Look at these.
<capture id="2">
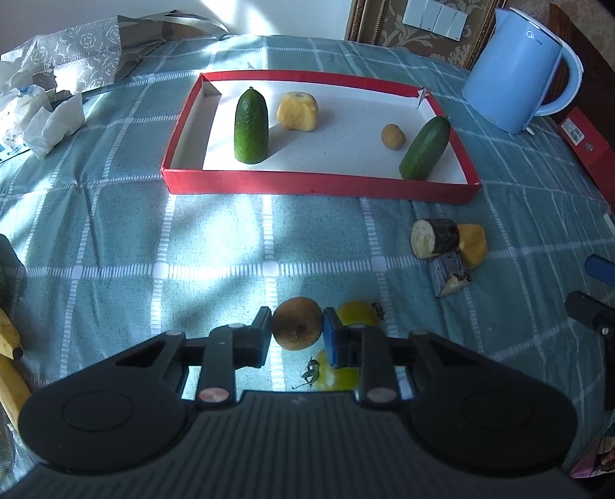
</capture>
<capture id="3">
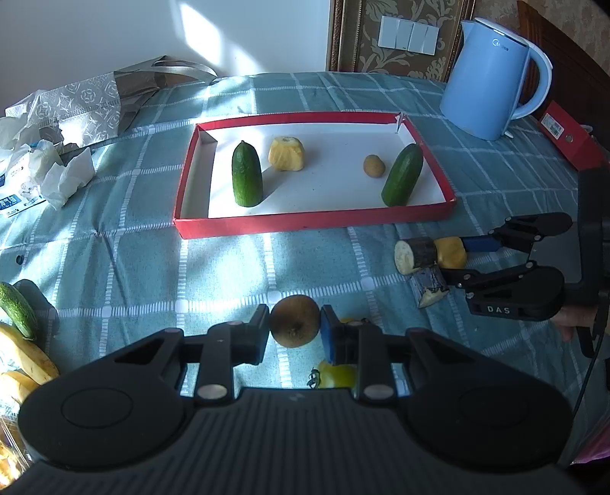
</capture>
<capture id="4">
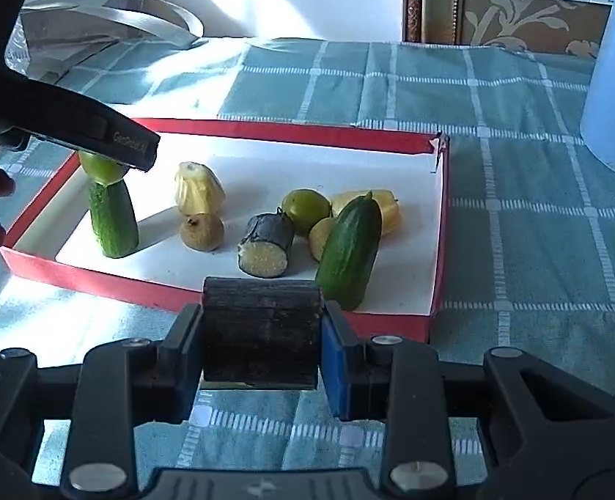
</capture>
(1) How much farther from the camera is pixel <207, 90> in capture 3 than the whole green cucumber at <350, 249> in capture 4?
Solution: 16.3 centimetres
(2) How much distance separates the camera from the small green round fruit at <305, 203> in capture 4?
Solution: 39.0 centimetres
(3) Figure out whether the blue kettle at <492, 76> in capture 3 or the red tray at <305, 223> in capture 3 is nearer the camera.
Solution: the red tray
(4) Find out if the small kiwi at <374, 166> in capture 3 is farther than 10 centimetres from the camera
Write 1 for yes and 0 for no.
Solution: 1
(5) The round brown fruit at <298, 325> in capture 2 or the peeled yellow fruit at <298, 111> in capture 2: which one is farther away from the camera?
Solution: the peeled yellow fruit
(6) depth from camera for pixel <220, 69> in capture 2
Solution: 36.8 centimetres
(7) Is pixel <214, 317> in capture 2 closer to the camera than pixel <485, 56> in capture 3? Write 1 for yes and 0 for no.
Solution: 1
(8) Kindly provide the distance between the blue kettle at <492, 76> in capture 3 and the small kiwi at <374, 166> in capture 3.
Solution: 32.9 centimetres
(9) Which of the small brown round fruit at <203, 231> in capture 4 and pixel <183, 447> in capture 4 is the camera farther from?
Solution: the small brown round fruit at <203, 231> in capture 4
